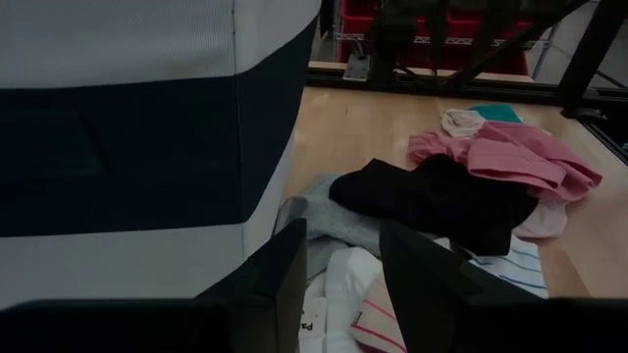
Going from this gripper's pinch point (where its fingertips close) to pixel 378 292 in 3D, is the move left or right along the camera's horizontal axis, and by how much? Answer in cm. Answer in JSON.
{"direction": "right", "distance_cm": 3.8}

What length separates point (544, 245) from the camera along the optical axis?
32.7 cm

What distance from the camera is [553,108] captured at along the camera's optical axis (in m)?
0.603

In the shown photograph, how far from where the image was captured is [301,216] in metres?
0.319

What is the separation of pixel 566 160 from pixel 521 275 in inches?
7.61

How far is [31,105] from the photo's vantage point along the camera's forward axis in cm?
9.1

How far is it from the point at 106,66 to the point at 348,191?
0.857ft

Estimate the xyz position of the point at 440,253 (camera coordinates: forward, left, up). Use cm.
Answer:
(7.8, -3.1, -1.8)

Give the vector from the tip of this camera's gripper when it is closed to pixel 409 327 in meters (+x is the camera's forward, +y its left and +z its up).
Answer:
(-0.028, -0.014, -0.019)

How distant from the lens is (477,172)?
14.76 inches

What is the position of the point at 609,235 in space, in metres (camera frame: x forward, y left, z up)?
(0.338, -0.315, -0.060)

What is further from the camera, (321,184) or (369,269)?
(321,184)

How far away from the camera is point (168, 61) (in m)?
0.090

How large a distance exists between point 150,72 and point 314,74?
656mm

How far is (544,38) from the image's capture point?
5.671 feet

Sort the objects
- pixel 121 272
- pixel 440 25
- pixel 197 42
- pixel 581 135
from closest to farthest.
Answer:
1. pixel 197 42
2. pixel 121 272
3. pixel 440 25
4. pixel 581 135

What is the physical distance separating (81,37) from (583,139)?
653 mm

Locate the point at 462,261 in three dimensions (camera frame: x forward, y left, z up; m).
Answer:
(0.074, -0.034, -0.019)

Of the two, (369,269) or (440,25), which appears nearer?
(369,269)

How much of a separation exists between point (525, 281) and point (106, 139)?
326 millimetres

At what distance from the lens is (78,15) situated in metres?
0.079

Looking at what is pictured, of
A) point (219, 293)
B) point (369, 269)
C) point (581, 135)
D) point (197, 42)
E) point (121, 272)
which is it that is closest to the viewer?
point (219, 293)

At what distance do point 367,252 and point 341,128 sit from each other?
0.289m

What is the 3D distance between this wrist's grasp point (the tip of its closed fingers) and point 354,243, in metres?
0.201

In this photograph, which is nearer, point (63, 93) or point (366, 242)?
point (63, 93)

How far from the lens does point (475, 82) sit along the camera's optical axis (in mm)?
657

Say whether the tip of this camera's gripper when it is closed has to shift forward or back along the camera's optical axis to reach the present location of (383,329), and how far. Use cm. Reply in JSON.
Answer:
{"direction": "forward", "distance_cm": 11.2}
